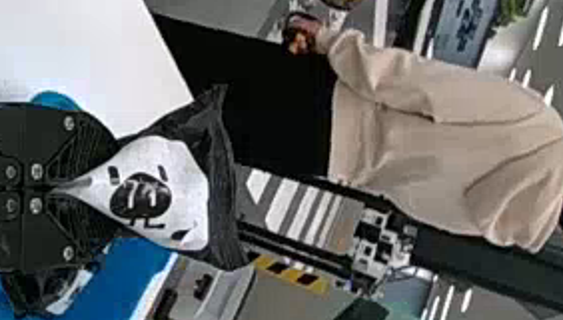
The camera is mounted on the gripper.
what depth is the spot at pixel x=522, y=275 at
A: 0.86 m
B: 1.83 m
B
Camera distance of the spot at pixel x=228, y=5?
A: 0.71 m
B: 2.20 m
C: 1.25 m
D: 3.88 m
B
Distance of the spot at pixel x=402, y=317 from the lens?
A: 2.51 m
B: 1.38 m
A
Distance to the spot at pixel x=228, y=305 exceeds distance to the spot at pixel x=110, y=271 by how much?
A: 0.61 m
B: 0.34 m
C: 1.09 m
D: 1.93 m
D
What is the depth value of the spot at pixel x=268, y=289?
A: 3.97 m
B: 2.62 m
B
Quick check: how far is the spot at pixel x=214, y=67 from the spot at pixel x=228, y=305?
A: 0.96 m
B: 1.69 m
B
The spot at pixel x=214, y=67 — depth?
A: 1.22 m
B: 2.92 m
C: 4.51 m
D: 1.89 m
A
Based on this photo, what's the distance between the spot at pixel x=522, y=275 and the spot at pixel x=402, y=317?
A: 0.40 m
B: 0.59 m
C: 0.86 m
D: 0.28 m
C
